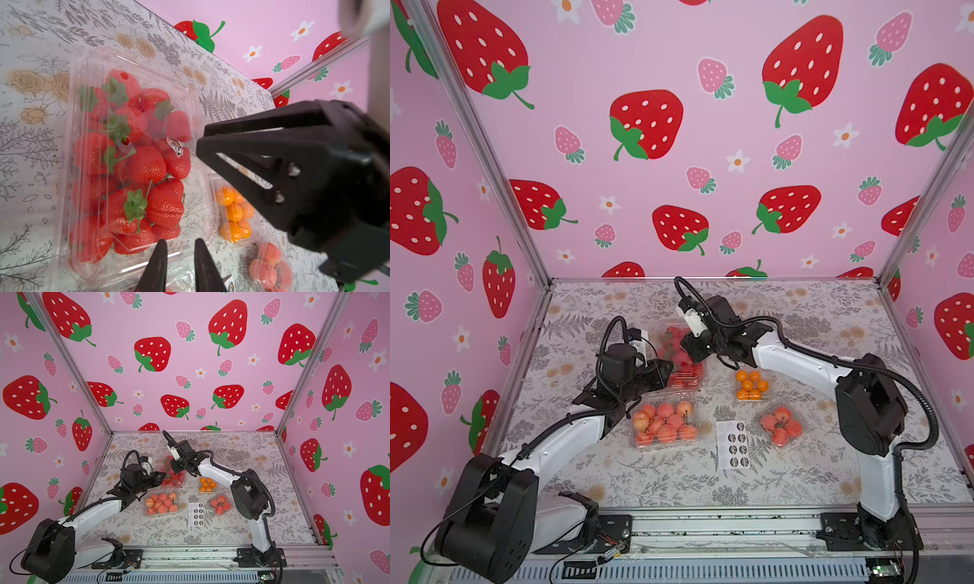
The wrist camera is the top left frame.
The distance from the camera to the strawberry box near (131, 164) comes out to 15.5 cm.
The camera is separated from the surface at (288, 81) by 75.6 cm.
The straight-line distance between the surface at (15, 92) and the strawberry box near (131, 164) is 14.4 cm.
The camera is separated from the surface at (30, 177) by 14.6 cm.
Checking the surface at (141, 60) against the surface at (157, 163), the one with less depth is the surface at (157, 163).
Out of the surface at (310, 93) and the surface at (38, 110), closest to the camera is the surface at (38, 110).
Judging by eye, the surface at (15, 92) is 15.9 cm from the camera.
